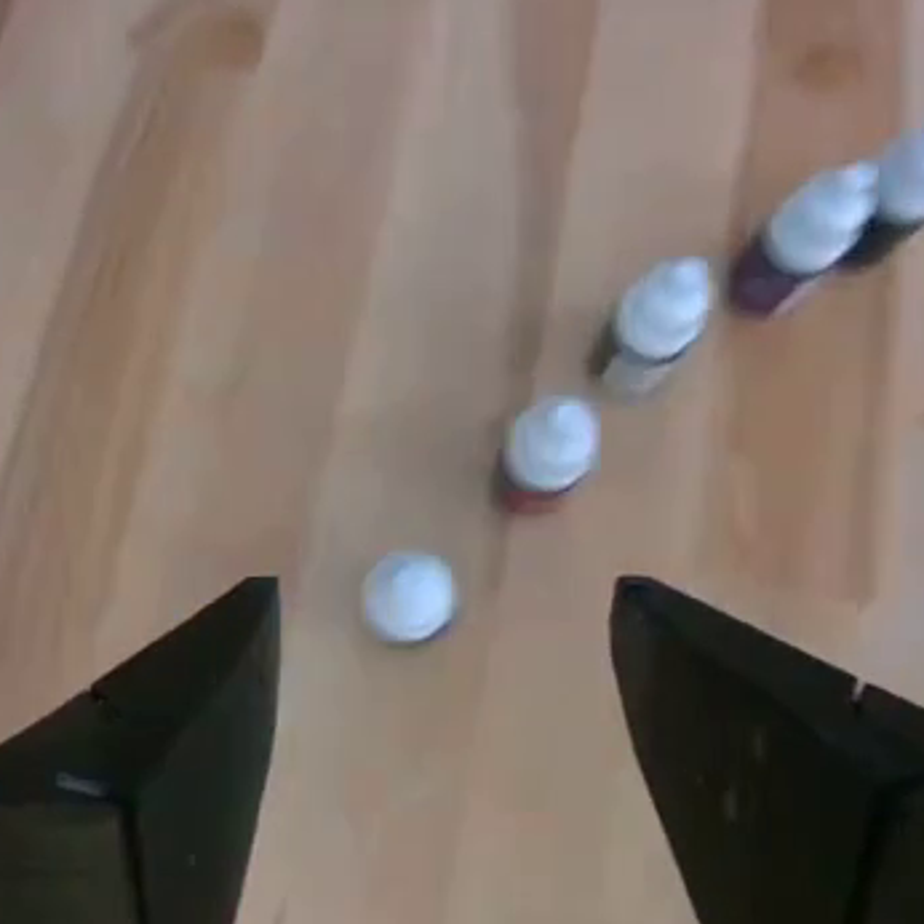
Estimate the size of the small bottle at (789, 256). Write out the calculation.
True span: about 4.6 cm
Edges: (742, 311), (872, 163)
Span in the image = sqrt((872 - 742)^2 + (311 - 163)^2) = 197 px
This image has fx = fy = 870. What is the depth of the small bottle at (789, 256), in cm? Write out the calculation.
Depth = focal length * true span / span in the image = 870 * 4.6 / 197 = 20.3 cm
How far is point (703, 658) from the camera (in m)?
0.086
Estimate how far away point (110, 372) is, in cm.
21.8
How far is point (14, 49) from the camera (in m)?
0.244
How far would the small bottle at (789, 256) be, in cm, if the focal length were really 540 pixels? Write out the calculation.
Depth = focal length * true span / span in the image = 540 * 4.6 / 197 = 12.6 cm
